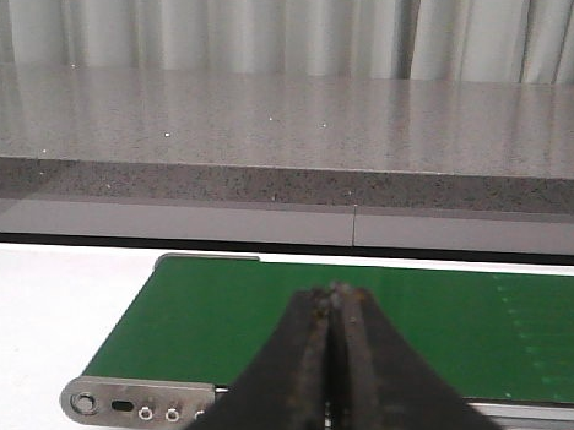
The distance between the lens and the green belt @ (521, 330) is 376 mm.
Along the camera's viewing axis, point (207, 52) is 1097 mm out.
From the lens, point (254, 333) is about 375 mm away.
From where the picture was taken, point (377, 275) is about 446 mm away.
The estimated depth of point (573, 330) from the camera is 375 mm.
From the lens, point (399, 277) is about 442 mm away.
